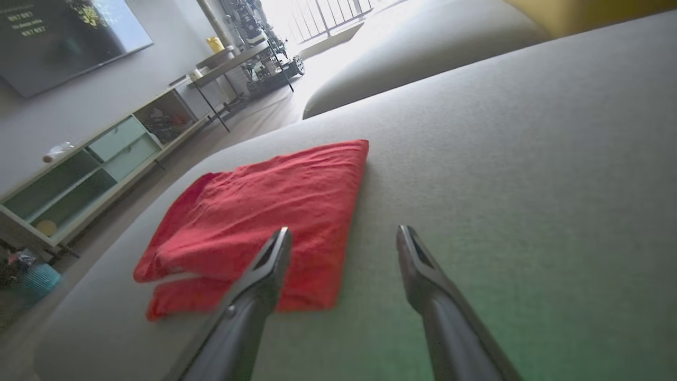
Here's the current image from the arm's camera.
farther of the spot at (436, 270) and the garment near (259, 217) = garment near (259, 217)
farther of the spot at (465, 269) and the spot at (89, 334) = spot at (89, 334)
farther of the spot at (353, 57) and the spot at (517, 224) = spot at (353, 57)
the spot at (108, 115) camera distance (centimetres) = 207.6
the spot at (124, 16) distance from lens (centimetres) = 219.7
